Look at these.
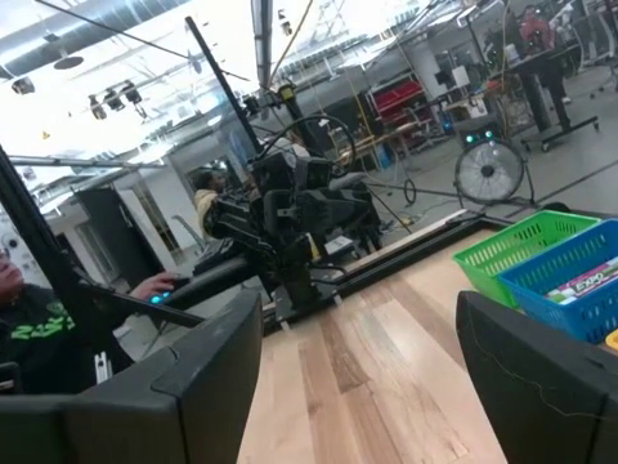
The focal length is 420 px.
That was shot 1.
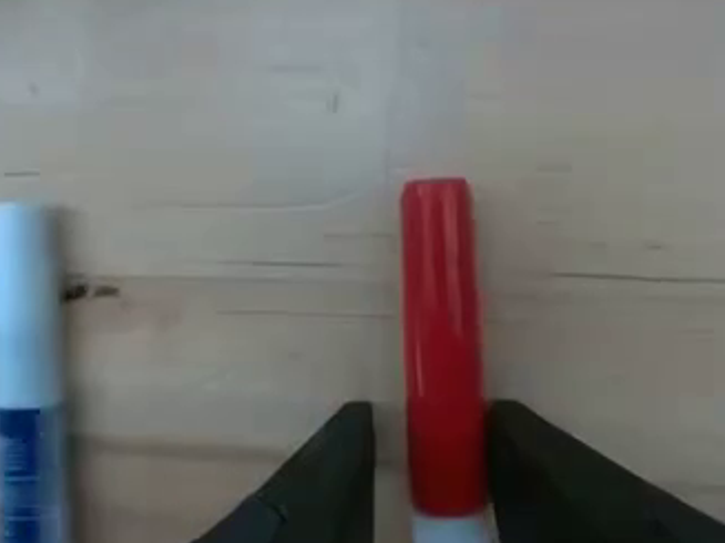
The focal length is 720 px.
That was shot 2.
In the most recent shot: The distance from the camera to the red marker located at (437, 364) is nine centimetres.
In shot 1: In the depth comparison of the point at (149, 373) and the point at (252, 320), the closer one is the point at (149, 373).
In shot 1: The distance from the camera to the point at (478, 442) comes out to thirty-four centimetres.
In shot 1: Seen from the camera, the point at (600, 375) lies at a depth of six centimetres.
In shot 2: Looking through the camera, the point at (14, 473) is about ten centimetres away.
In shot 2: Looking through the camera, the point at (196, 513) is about ten centimetres away.
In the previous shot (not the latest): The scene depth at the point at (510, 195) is three hundred thirty-six centimetres.
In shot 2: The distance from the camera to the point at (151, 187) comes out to ten centimetres.
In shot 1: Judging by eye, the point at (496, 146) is three hundred thirty-five centimetres from the camera.
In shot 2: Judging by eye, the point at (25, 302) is ten centimetres from the camera.
